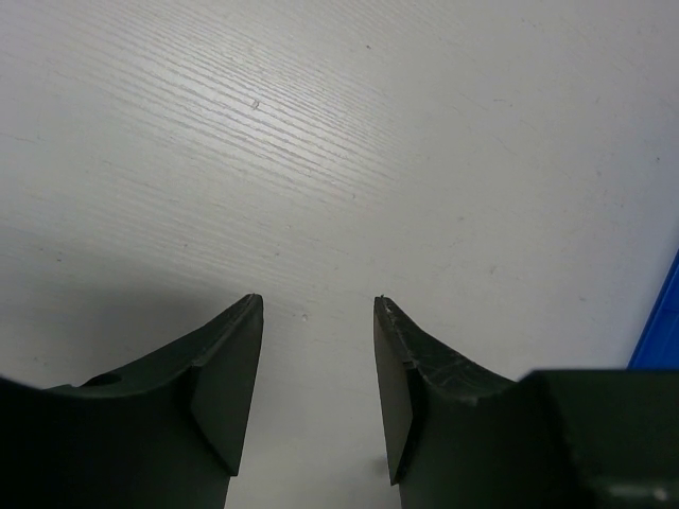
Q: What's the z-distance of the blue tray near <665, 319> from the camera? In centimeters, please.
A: 37.3 cm.
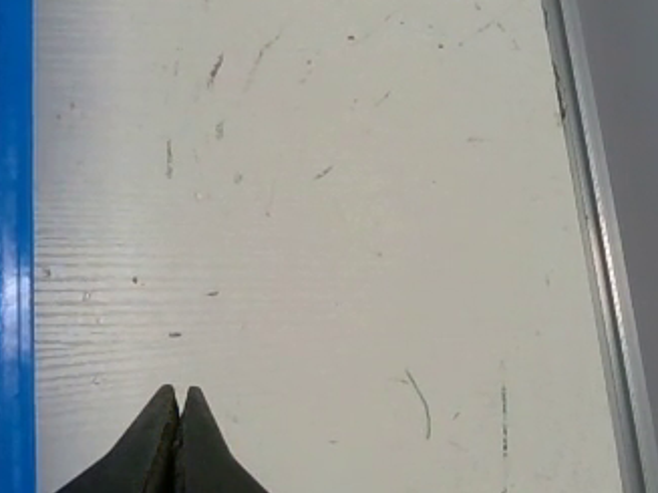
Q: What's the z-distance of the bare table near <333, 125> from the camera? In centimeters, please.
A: 33.6 cm.
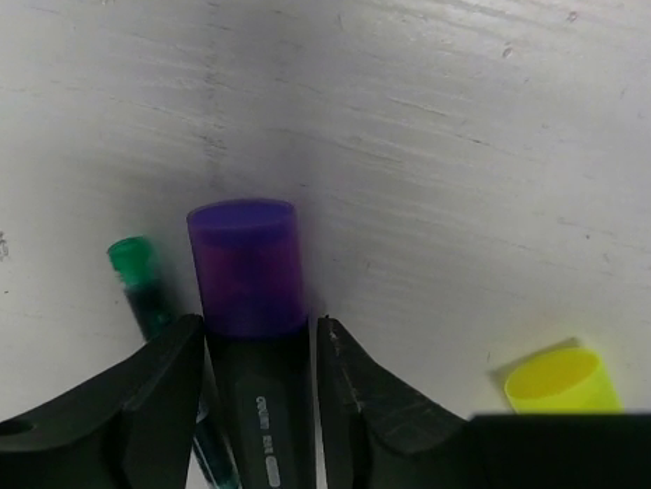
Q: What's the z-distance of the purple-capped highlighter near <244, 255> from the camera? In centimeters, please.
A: 12.3 cm.
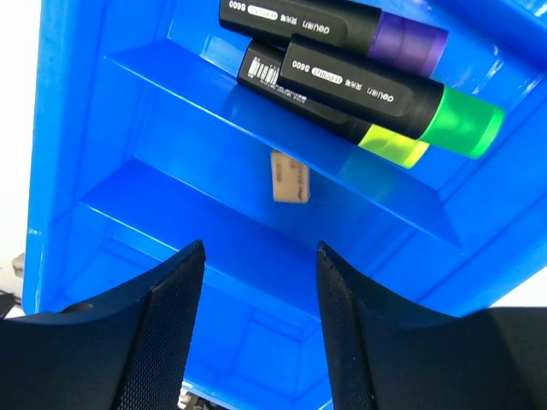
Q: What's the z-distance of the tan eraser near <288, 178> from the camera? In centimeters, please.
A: 19.8 cm.
